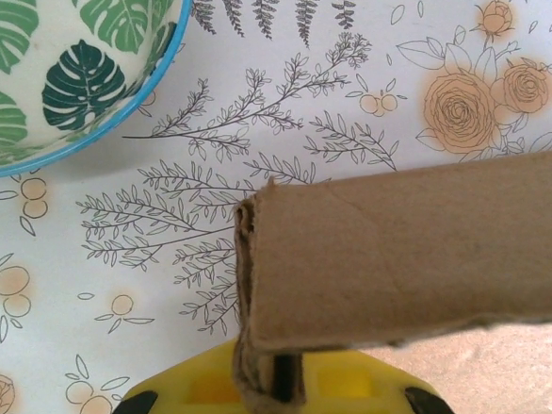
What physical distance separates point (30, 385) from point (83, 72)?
0.406ft

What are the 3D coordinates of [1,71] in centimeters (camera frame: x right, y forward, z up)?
(-10.5, 14.0, 5.2)

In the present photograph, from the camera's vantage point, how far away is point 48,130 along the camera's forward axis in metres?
0.14

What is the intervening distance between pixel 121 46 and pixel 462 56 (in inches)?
6.37

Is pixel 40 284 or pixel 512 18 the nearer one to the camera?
pixel 40 284

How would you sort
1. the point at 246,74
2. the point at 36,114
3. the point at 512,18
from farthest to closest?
the point at 512,18 → the point at 246,74 → the point at 36,114

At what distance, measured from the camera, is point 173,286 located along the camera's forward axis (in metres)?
0.15

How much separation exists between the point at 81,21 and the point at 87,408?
0.505ft

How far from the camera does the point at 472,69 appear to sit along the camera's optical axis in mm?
187

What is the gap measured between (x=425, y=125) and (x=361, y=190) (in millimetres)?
50

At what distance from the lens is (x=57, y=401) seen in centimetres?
14.0

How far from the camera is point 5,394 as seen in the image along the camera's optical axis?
0.451 ft

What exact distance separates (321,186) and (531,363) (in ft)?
0.43

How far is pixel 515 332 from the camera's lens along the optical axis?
17.1 centimetres

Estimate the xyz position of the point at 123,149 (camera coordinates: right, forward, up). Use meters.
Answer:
(-0.064, 0.154, 0.024)

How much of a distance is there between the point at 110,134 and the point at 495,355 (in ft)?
0.65

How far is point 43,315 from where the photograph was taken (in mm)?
143

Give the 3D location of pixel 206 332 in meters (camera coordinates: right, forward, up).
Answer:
(-0.029, 0.152, -0.052)

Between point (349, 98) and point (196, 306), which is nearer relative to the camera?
point (196, 306)

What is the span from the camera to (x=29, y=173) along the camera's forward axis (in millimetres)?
147

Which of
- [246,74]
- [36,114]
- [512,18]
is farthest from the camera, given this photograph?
[512,18]

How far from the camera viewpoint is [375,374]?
0.07 metres
